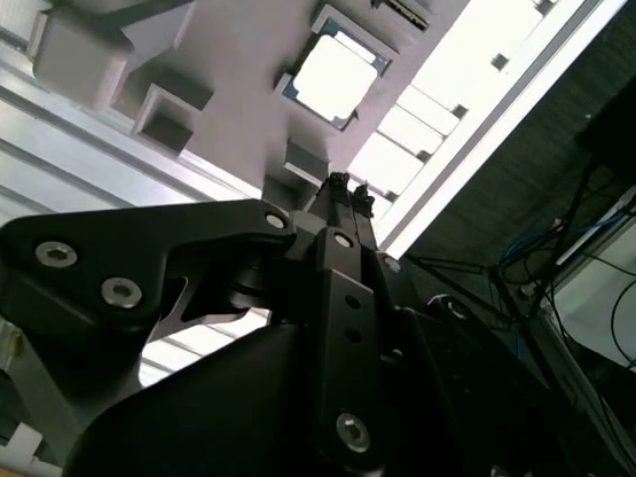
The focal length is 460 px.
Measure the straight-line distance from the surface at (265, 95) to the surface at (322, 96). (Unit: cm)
4.1
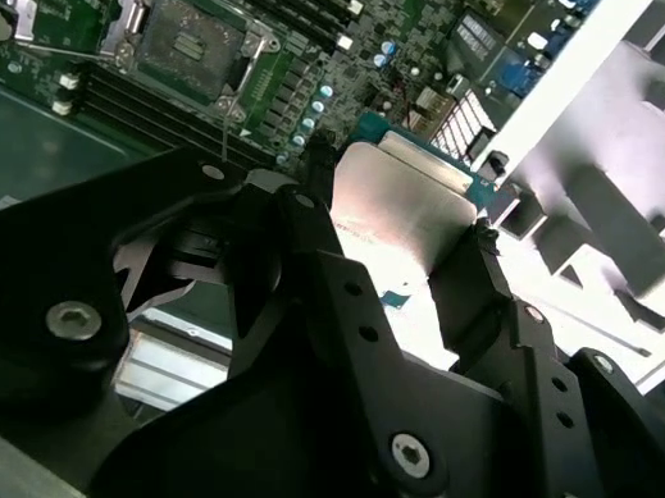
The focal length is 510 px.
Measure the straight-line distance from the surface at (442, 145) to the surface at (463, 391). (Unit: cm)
23.8
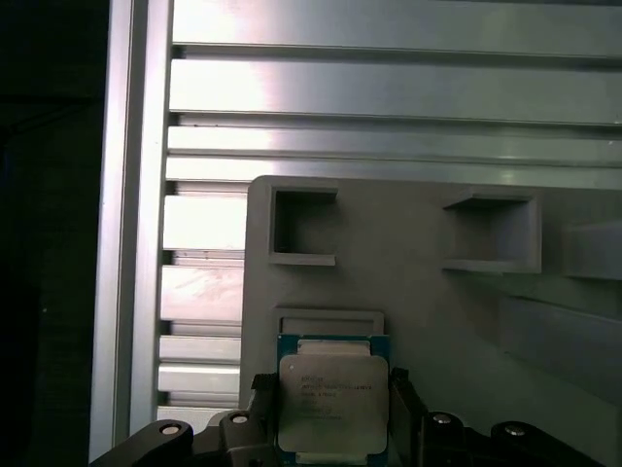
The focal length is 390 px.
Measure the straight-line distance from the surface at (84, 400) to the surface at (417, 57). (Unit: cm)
120.4
